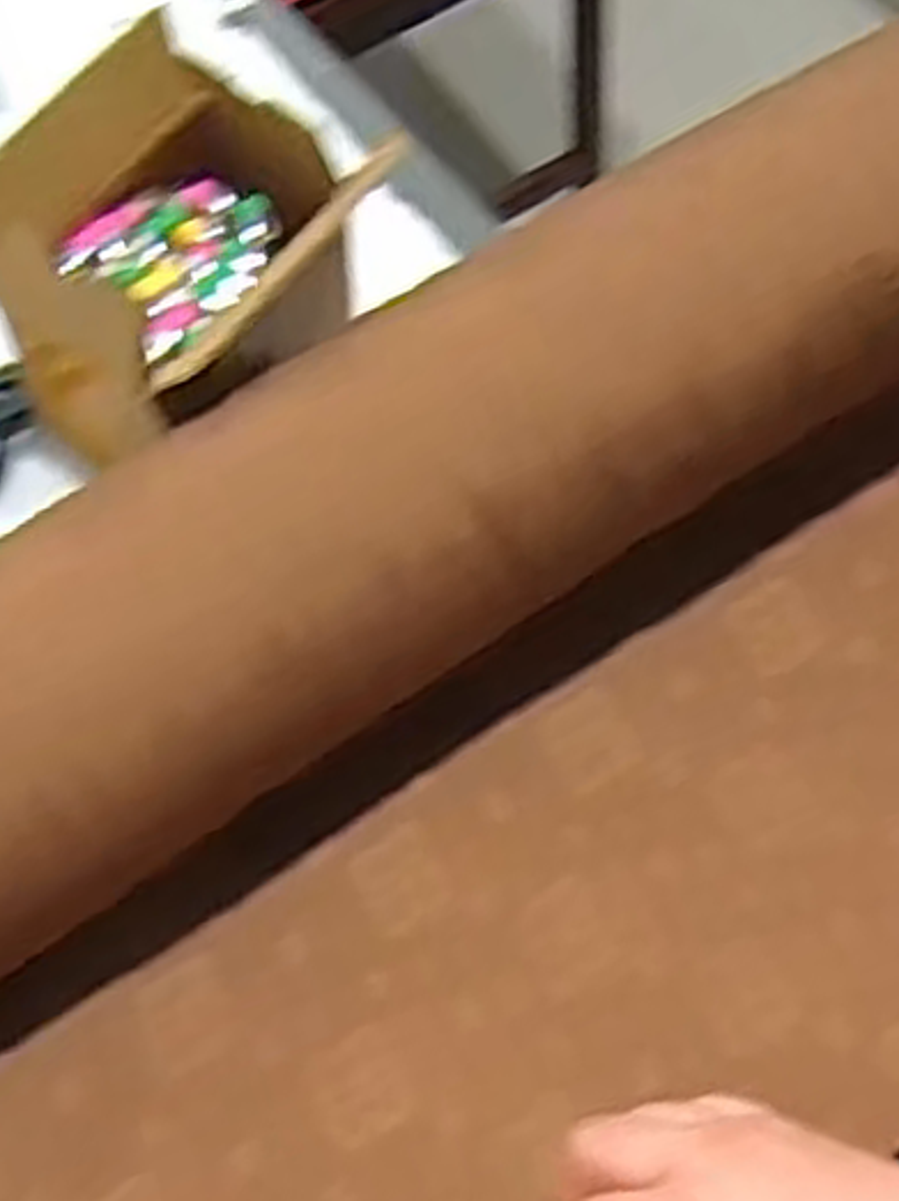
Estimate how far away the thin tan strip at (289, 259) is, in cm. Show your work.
Opposite edges: (406, 138), (154, 393)
Actual span ≈ 13.4 cm
Span in pixels = √((406 − 154)² + (393 − 138)²) = 359 px
Focal length ≈ 1550 px
Depth = focal length × actual span ÷ span in pixels = 1550 × 13.4 ÷ 359 = 57.9 cm
